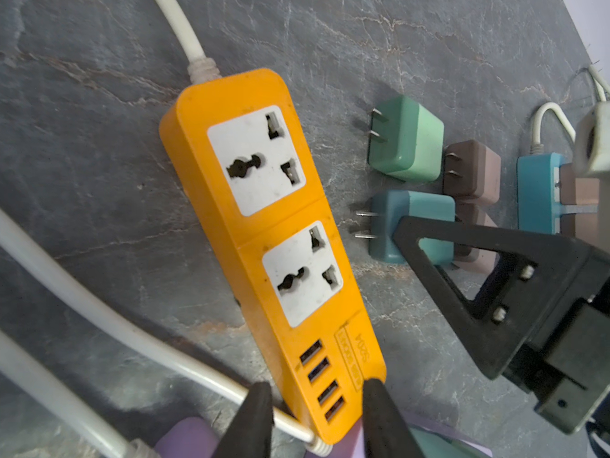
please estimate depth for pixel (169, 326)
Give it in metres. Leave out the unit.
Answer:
0.134
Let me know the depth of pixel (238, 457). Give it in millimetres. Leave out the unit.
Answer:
65
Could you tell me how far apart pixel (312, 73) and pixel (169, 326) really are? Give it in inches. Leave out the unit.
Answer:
5.7
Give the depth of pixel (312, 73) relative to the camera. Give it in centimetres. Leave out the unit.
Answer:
17.6
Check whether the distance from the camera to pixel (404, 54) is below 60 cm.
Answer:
Yes
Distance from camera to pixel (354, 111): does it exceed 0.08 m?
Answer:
Yes
